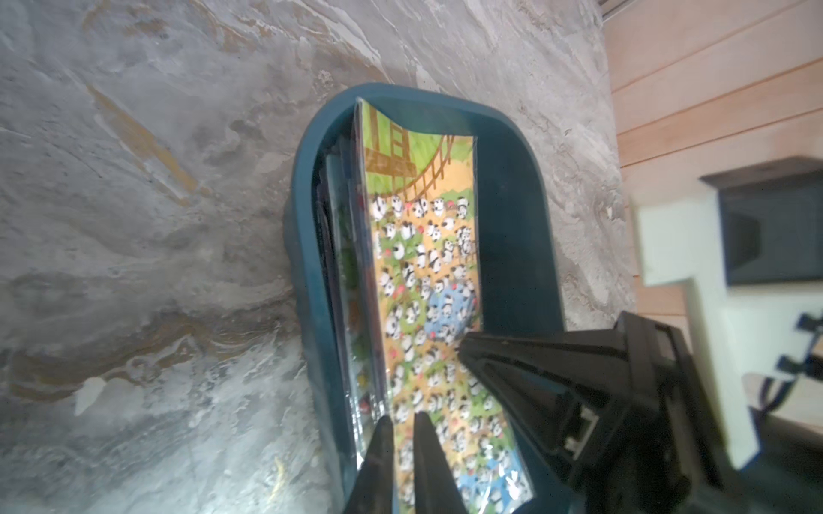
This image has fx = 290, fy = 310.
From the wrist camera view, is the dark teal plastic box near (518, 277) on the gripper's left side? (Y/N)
N
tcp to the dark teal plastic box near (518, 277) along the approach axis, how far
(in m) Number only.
0.109
